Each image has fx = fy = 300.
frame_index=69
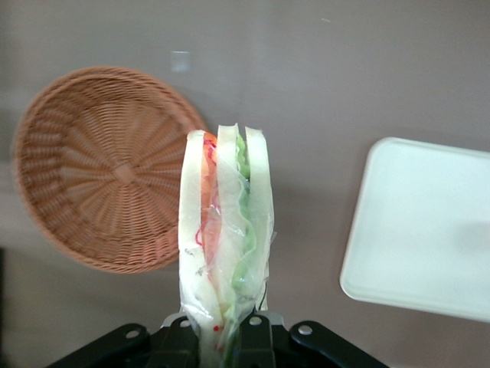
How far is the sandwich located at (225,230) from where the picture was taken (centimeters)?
12.7
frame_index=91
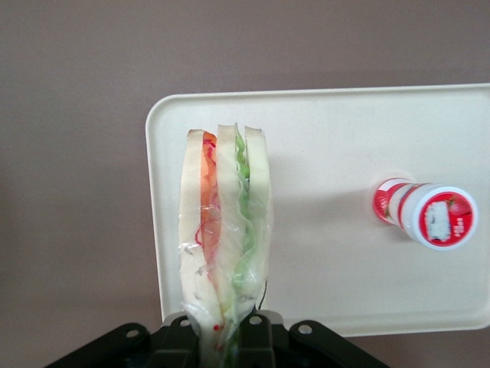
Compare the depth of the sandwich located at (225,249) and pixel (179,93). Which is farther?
pixel (179,93)
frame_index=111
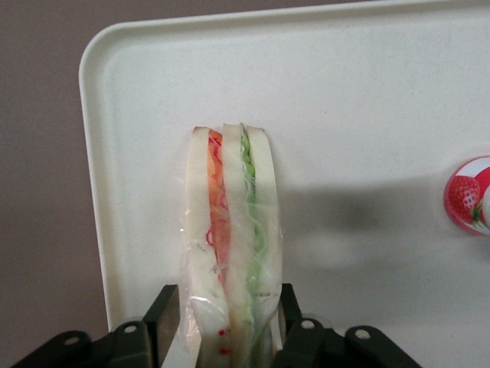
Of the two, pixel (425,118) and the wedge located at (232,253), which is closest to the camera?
wedge located at (232,253)
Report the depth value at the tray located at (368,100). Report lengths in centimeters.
18.6
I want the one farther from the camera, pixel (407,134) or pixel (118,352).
pixel (407,134)
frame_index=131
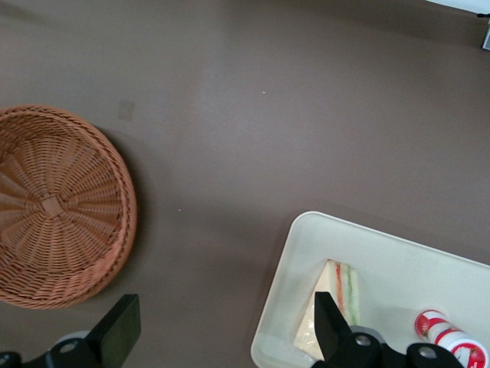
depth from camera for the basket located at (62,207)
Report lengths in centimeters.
46.0
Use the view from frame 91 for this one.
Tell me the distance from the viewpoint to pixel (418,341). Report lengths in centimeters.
34.2
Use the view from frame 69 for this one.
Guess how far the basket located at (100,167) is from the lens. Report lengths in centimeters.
45.6
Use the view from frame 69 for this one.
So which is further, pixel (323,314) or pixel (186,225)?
pixel (323,314)
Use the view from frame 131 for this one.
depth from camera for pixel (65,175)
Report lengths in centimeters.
45.6
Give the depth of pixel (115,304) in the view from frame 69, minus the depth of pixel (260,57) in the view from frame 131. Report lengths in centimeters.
6.8
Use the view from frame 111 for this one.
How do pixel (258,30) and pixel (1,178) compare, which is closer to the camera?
pixel (258,30)
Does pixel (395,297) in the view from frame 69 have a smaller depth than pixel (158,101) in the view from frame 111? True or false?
false
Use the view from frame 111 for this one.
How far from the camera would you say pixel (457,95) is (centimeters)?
18.2
